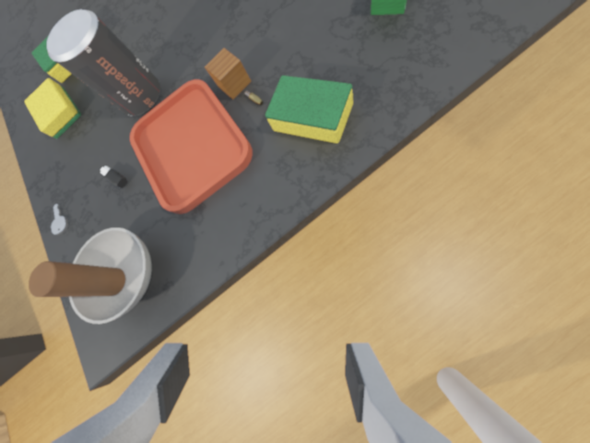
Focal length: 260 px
Q: What is the distance between the camera and the cylinder at <75, 280> in cm? Round it.
A: 27 centimeters, roughly.
Q: What is the distance between the camera and the sponge at <311, 108> in cm? Round it.
A: 29 centimeters, roughly.
Q: What is the distance between the camera and the tray at <189, 147> in cm? Round it.
A: 36 centimeters, roughly.
Q: What is the distance between the camera and the plug at <254, 98> in cm? Round it.
A: 35 centimeters, roughly.
Q: What is the distance between the camera and the can at <102, 62> in cm? Round it.
A: 32 centimeters, roughly.
Q: What is the distance between the camera and pixel <249, 292> in cm? Round it.
A: 123 centimeters, roughly.
Q: What's the depth of pixel <586, 325> in this frame in cm? Round it.
A: The camera is 90 centimeters from pixel <586, 325>.
Q: Does pixel <404, 81> sit beyond the 22 centimeters mark from the camera?
A: Yes
